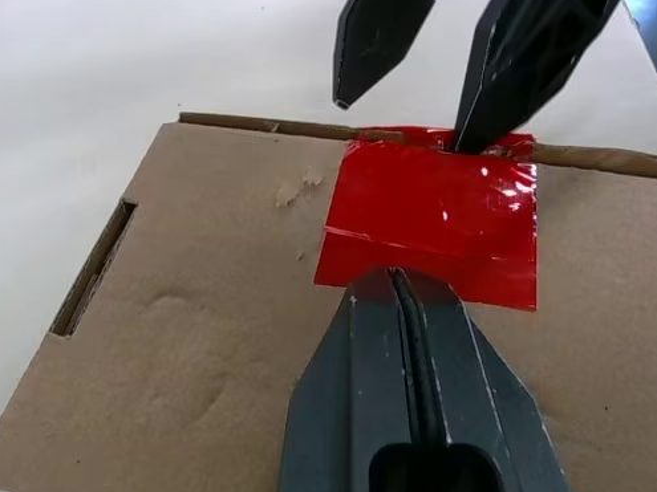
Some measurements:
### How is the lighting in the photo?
Fairly bright, with some shiny reflections

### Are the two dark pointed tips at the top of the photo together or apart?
Apart

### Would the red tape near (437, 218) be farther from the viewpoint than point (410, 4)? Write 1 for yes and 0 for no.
0

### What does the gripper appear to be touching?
A dark gripper tip appears to be touching the shiny red tape at the edge of the cardboard.

